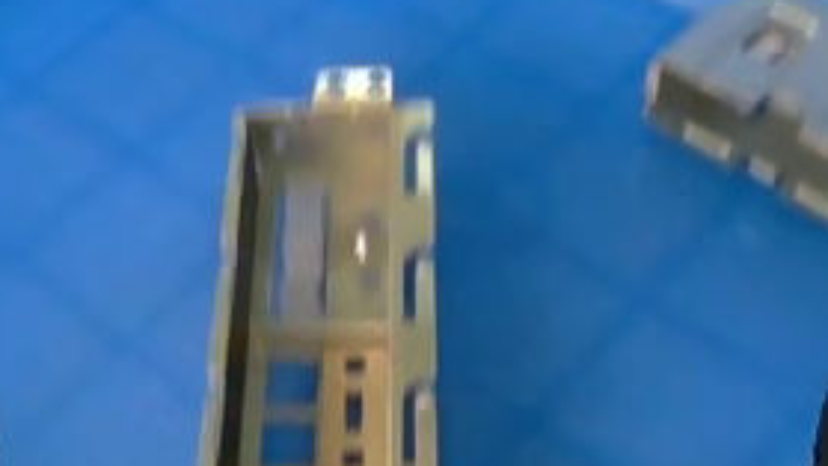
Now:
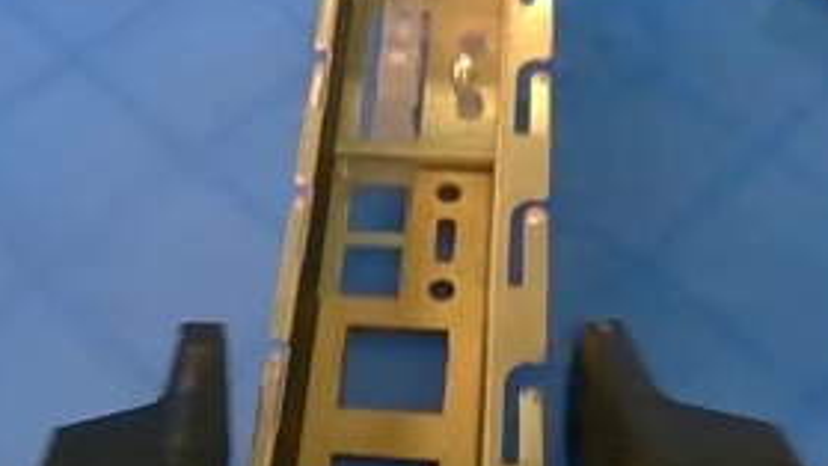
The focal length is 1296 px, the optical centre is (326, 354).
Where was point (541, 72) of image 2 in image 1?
[424, 260]
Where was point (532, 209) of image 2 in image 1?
[420, 391]
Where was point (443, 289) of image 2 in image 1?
[354, 460]
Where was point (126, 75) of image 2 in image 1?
[55, 266]
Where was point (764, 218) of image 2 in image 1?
[642, 367]
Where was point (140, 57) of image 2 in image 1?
[68, 248]
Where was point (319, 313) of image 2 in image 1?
out of view
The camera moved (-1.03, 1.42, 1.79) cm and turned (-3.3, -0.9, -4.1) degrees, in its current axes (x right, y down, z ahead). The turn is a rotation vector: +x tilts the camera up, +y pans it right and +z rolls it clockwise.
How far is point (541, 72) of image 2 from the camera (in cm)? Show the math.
Same point in image 1: (424, 260)
Lens distortion: small
With the camera's turn undone = (424, 260) rotated by (3.3, 0.9, 4.1) degrees = (454, 193)
Disparity in y = 193 − 72 = 121 px
Pixels from centre = 193 − 354 = -161 px
Depth = (focal length × move down − pixels from centre × move ahead) / disparity = (1296 × 1.42 − (-161) × 1.79) / 121 = (1840.32 − (-288.19)) / 121 = 2128.51 / 121 = 17.6 cm
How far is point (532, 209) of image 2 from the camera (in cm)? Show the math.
Same point in image 1: (420, 391)
Lens distortion: small
With the camera's turn undone = (420, 391) rotated by (3.3, 0.9, 4.1) degrees = (440, 324)
Disparity in y = 324 − 209 = 115 px
Pixels from centre = 324 − 354 = -30 px
Depth = (focal length × move down − pixels from centre × move ahead) / disparity = (1296 × 1.42 − (-30) × 1.79) / 115 = (1840.32 − (-53.7)) / 115 = 1894.02 / 115 = 16.5 cm
